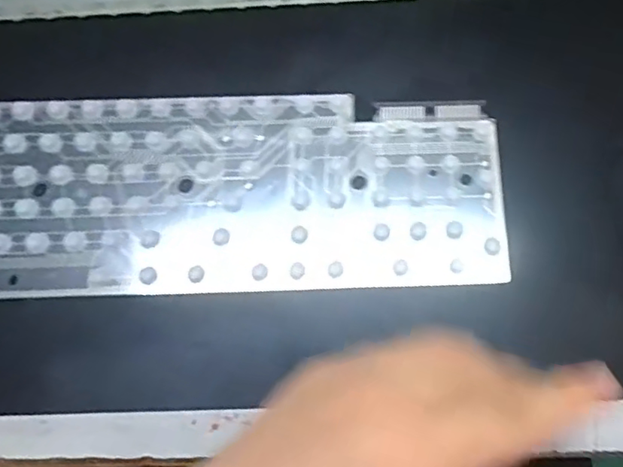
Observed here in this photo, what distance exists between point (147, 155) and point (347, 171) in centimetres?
11.1

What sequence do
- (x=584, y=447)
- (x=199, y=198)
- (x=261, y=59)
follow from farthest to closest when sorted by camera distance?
(x=261, y=59)
(x=199, y=198)
(x=584, y=447)

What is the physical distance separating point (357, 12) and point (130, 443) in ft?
0.853

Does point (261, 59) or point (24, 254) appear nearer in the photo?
point (24, 254)

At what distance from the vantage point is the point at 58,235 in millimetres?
324

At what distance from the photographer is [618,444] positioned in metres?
0.246

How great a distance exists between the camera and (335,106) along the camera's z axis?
0.321 m

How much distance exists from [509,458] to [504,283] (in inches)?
4.47

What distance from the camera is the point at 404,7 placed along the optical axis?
1.104 feet

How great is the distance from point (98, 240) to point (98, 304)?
3.3 cm

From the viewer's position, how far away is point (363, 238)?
0.295m

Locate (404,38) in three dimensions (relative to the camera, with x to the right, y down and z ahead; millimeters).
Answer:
(56, -117, 330)

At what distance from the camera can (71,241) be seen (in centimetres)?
32.2

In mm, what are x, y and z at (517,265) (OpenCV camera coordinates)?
(105, 16, 277)

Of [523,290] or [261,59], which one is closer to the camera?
[523,290]

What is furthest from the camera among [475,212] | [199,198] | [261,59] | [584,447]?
[261,59]

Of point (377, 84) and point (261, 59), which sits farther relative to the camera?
point (261, 59)

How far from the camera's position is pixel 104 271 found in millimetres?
313

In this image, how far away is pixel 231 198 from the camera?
0.315 m

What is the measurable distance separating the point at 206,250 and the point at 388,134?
0.114 metres

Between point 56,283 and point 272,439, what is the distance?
16.4 cm

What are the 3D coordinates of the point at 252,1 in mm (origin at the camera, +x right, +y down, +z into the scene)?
(-34, -143, 354)

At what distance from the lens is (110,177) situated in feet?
1.086
